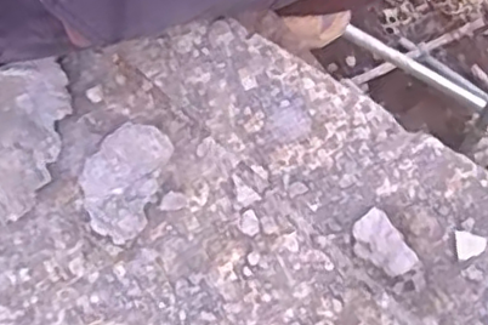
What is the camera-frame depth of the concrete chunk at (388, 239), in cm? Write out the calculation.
Edges: (359, 218), (404, 275)
Real size parallel to the image plane ≈ 5.3 cm
Apparent size = √((404 − 359)² + (275 − 218)²) = 73 px
Focal length ≈ 760 px
Depth = focal length × real size ÷ apparent size = 760 × 5.3 ÷ 73 = 55.2 cm
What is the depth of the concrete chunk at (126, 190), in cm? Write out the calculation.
Edges: (143, 124), (100, 235)
Real size parallel to the image plane ≈ 8.9 cm
Apparent size = √((143 − 100)² + (235 − 124)²) = 119 px
Depth = focal length × real size ÷ apparent size = 760 × 8.9 ÷ 119 = 56.8 cm
